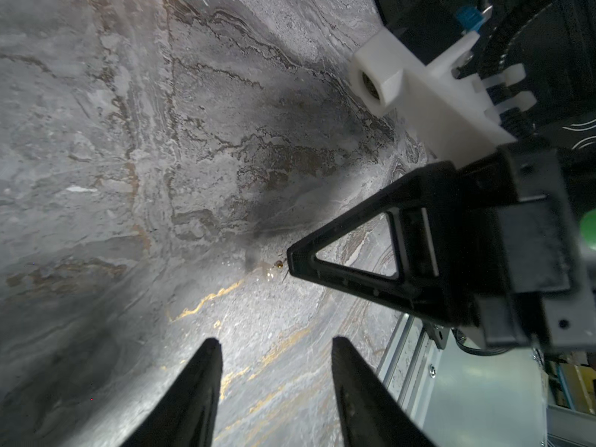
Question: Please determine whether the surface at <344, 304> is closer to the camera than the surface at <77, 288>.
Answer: Nope.

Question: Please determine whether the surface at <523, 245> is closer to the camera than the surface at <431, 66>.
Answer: Yep.

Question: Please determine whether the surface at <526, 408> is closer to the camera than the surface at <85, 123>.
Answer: Nope.

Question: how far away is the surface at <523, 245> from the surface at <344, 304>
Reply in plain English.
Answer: ~15.0 centimeters

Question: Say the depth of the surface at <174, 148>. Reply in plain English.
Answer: 14.6 centimeters or so.

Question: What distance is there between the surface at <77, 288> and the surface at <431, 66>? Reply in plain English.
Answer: 20.4 centimeters

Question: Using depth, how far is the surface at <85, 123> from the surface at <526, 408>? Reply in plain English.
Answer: Best guess: 81.3 centimeters.

